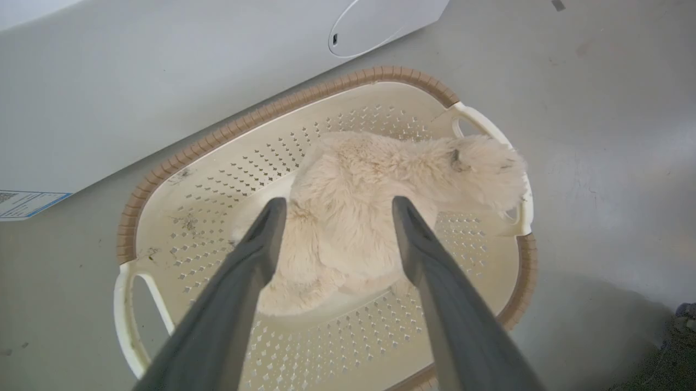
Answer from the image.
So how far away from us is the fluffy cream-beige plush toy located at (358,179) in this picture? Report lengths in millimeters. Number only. 172
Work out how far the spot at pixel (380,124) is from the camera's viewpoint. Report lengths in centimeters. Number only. 26.1
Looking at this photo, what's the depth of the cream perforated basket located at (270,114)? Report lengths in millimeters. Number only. 207
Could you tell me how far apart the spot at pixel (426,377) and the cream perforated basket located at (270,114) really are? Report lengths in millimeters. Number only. 235
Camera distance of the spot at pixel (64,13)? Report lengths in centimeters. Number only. 13.1
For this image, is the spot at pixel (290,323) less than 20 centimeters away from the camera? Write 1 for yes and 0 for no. 0
